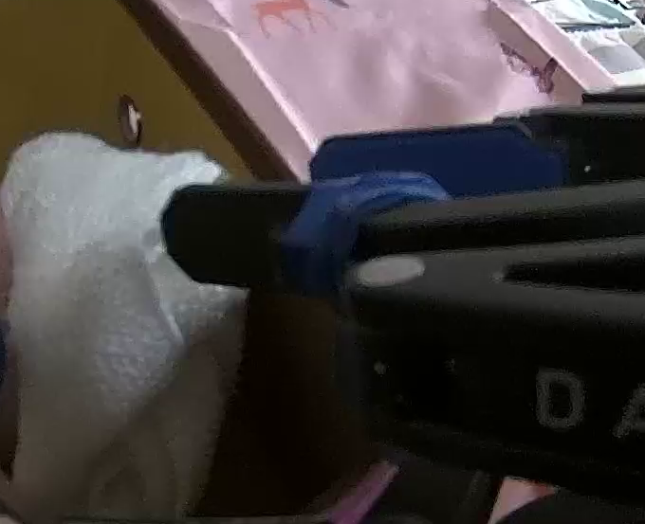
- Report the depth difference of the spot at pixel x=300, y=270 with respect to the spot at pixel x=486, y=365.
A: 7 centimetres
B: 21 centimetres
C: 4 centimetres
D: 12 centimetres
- C
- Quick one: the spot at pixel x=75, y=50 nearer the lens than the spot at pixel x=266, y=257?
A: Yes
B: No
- B
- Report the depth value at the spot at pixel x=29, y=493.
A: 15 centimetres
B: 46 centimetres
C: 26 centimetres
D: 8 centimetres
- A
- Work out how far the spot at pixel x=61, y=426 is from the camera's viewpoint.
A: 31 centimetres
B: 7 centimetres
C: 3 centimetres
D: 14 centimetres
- D
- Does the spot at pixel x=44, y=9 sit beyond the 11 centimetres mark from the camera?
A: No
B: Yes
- B
